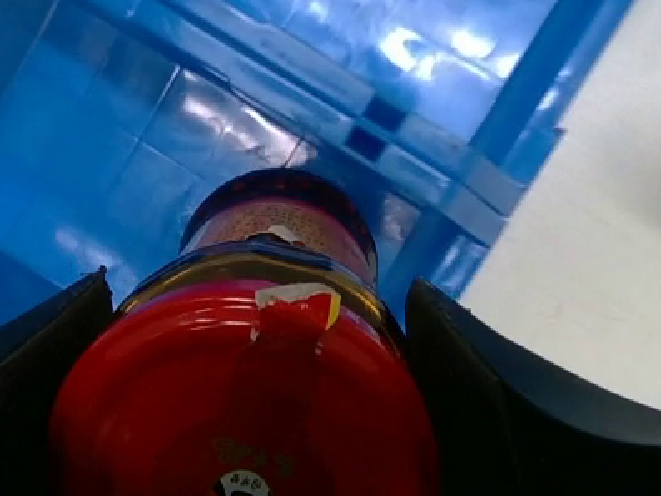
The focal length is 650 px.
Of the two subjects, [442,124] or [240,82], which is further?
[442,124]

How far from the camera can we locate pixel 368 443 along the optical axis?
0.320 ft

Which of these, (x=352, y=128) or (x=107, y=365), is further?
(x=352, y=128)

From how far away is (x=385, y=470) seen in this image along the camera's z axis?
0.099m

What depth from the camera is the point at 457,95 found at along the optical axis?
306 mm

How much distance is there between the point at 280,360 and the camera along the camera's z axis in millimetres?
94

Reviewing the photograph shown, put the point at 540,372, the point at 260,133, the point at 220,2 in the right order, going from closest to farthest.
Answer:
the point at 540,372
the point at 220,2
the point at 260,133

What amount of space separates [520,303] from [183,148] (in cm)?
17.9

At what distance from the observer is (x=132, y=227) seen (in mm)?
314

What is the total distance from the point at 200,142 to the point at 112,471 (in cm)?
22.9

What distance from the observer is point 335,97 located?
7.85 inches

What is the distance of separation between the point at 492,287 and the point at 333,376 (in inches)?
9.46

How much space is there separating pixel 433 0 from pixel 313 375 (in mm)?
251

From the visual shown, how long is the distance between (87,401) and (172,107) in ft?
0.760

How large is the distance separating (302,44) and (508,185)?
92mm

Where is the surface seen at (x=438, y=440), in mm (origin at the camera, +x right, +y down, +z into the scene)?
(18, 32, 113)

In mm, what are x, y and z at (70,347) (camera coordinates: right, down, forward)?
(-47, 18, 115)

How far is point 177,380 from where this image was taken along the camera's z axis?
95 mm

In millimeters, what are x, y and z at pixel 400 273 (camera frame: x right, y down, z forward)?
(31, 12, 301)

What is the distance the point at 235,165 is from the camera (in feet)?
1.018

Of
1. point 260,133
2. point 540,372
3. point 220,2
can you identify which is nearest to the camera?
point 540,372

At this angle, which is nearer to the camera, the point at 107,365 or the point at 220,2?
the point at 107,365

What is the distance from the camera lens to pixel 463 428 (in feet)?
0.327
